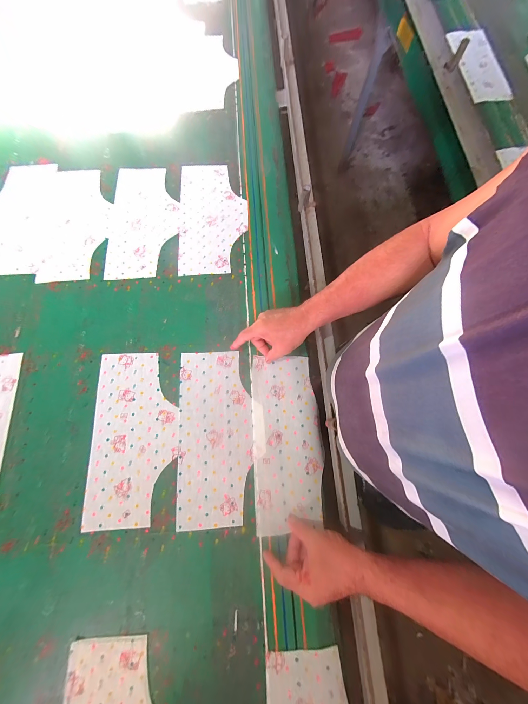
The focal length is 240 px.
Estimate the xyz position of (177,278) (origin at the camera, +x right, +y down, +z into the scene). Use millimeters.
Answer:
(-202, -173, 554)

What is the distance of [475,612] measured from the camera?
0.277 metres

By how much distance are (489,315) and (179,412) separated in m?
0.478

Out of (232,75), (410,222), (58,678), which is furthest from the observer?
(410,222)

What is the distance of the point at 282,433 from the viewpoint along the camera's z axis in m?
0.471

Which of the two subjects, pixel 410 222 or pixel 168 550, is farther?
pixel 410 222

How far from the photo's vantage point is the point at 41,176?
2.097ft

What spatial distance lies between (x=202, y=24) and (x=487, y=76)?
0.952 m

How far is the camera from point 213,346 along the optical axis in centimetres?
51.7

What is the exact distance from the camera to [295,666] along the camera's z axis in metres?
0.386

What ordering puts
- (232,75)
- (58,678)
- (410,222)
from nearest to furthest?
(58,678)
(232,75)
(410,222)

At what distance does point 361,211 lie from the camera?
168.8cm

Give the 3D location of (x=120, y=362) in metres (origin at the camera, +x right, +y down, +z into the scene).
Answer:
(-0.307, 0.022, 0.507)

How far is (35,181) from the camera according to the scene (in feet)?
2.085

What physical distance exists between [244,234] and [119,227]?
31.2 centimetres

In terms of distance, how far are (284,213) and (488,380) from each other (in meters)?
0.576

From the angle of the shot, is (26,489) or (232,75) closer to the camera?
(26,489)

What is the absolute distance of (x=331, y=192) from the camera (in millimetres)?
1700

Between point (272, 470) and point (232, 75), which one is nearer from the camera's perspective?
point (272, 470)

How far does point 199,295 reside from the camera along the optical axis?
1.788 feet

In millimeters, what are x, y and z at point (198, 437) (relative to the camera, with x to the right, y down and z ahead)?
(-128, 169, 467)

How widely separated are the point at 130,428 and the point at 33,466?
0.190 meters

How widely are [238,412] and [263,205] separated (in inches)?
19.57
